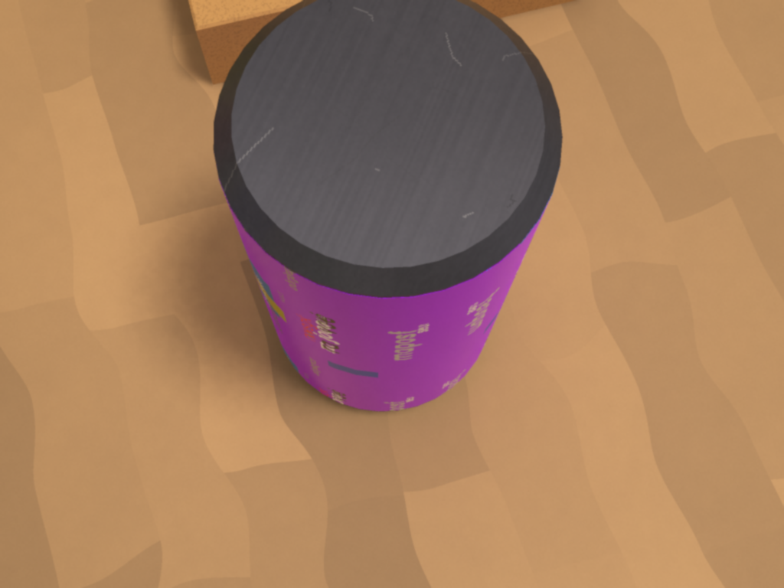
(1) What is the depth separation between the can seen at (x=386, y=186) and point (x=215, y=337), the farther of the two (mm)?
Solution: 117
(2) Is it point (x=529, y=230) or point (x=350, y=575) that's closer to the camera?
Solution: point (x=529, y=230)
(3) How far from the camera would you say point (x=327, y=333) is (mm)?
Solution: 201
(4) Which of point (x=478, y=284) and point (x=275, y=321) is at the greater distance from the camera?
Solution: point (x=275, y=321)
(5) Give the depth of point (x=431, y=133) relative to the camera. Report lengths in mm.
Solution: 173
